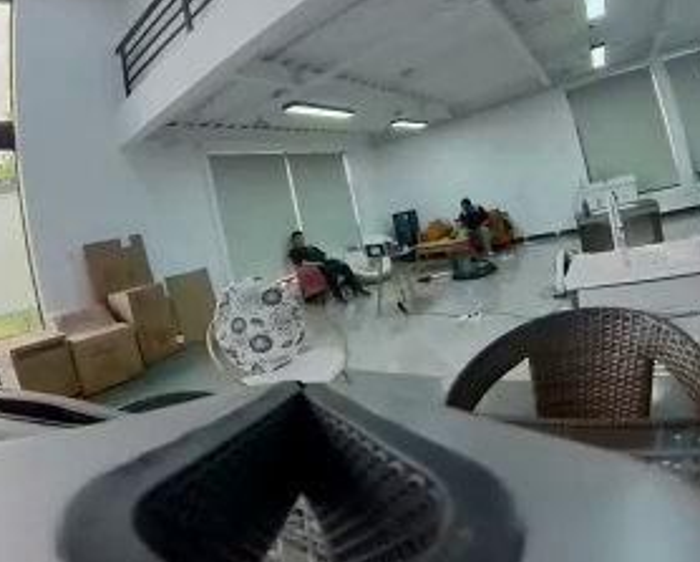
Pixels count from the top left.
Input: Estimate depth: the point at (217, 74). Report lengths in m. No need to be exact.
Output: Roughly 2.5 metres.
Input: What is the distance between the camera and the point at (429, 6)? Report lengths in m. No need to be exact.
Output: It's about 2.5 metres away.
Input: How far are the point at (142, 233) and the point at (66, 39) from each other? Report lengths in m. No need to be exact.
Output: roughly 2.4 metres
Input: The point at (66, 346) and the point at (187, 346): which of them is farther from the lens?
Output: The point at (187, 346) is the farther one.
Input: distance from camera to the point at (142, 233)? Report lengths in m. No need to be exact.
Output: Somewhere near 3.8 metres.
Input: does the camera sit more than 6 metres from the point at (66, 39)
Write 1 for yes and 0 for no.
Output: 0
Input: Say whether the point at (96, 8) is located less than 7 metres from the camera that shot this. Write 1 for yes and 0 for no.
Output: 1
